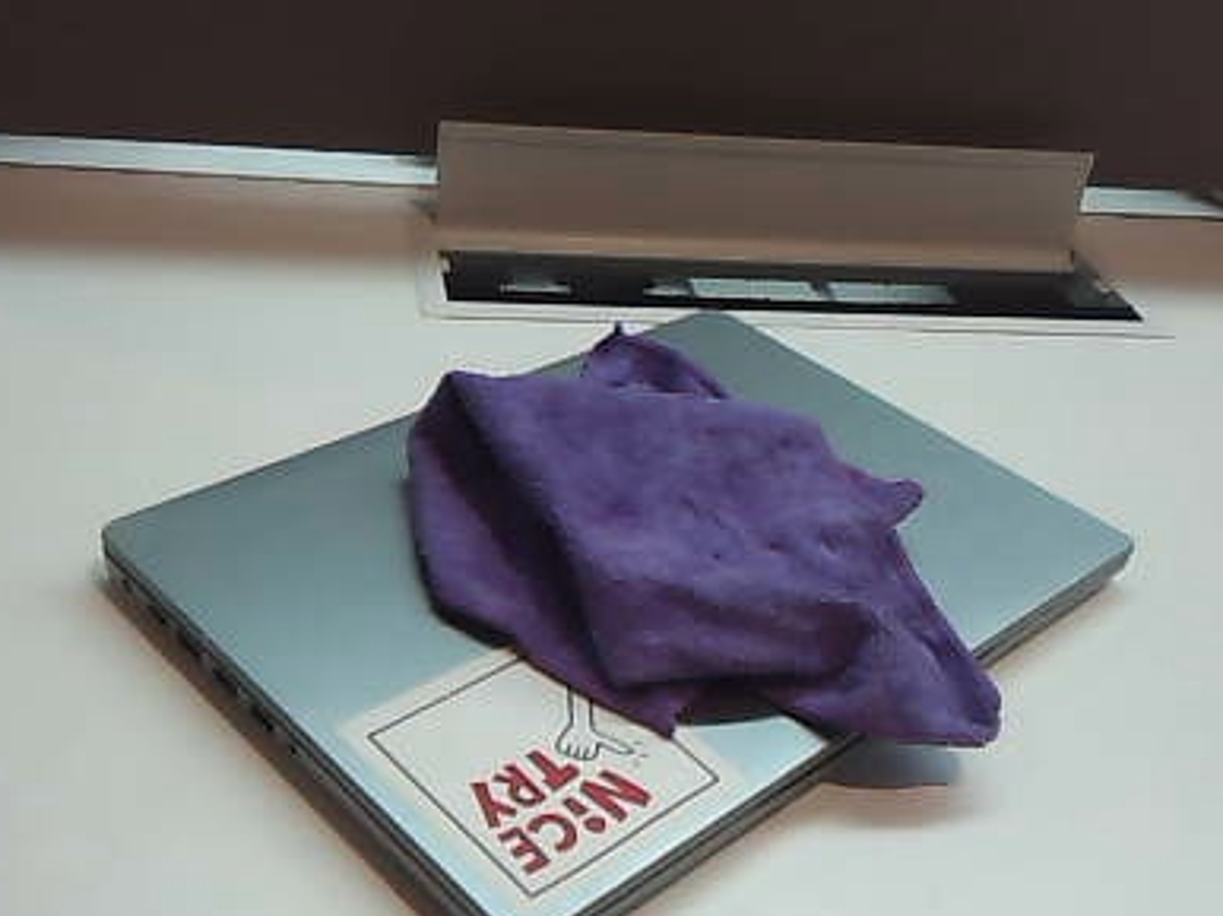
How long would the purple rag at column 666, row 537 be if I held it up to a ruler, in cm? Around 22.7 cm long.
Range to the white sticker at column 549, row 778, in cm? Roughly 42.6 cm from the viewpoint.
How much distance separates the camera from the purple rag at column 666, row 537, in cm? 48.6 cm from the camera.
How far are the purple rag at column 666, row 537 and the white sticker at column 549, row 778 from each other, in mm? 102 mm
